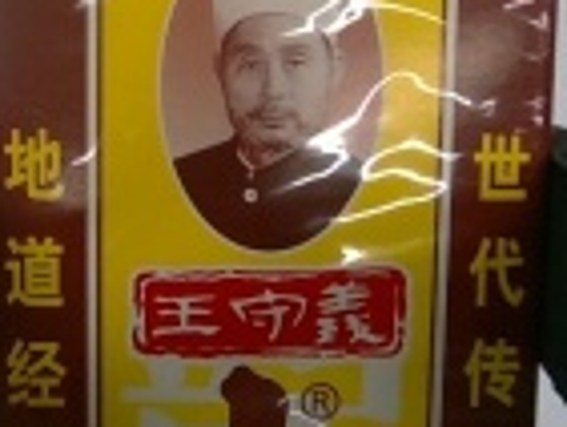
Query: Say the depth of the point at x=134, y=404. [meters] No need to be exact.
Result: 0.09 metres
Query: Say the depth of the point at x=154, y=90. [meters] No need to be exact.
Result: 0.08 metres
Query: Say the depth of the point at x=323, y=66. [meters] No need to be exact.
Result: 0.08 metres
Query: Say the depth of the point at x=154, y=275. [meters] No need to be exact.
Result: 0.09 metres
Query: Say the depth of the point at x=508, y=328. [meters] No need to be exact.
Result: 0.09 metres
